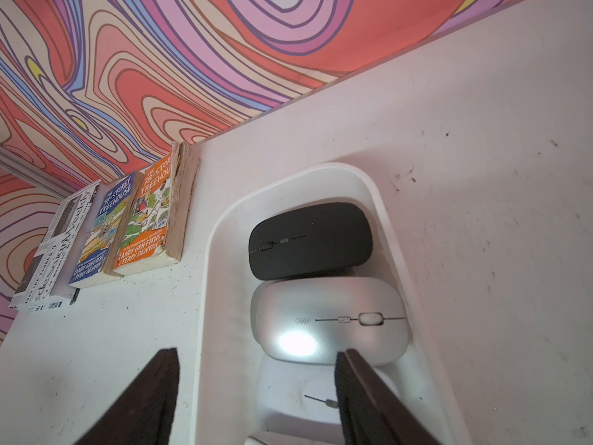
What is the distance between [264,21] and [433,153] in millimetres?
279

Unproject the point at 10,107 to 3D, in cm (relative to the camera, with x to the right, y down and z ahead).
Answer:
(-60.4, -22.8, 44.2)

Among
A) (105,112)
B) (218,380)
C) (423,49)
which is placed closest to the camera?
(218,380)

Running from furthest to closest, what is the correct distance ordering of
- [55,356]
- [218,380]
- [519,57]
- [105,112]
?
[105,112], [55,356], [519,57], [218,380]

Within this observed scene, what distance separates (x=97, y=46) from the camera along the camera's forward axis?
0.362 meters

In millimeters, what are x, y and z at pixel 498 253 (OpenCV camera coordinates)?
(148, 21, 209)

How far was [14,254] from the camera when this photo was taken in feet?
1.746

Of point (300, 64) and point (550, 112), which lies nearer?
point (550, 112)

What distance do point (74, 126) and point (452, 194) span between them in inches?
27.25

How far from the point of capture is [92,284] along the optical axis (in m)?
0.399

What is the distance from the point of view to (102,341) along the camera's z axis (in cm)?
33.3

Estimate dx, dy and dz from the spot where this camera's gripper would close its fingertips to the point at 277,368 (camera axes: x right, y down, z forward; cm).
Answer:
(-0.3, 6.0, 10.9)

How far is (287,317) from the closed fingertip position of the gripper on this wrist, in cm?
10.2

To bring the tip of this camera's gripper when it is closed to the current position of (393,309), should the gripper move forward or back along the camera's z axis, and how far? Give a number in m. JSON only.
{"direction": "forward", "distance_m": 0.091}

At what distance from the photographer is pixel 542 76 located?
26.1 cm

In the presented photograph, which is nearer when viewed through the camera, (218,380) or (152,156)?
(218,380)

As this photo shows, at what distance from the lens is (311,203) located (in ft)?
0.830

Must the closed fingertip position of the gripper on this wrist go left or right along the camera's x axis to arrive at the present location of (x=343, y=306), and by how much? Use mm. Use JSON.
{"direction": "right", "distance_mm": 46}

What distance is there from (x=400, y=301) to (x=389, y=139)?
6.99 inches

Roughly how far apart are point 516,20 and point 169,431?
44.4cm

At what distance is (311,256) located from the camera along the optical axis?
21.5cm

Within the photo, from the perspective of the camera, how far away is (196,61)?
0.383m

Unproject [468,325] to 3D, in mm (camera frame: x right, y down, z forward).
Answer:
(119, 68, 195)

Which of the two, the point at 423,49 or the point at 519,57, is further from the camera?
the point at 423,49

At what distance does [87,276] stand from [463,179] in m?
0.524

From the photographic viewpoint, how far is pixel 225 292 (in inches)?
9.43

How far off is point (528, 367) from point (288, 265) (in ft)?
0.531
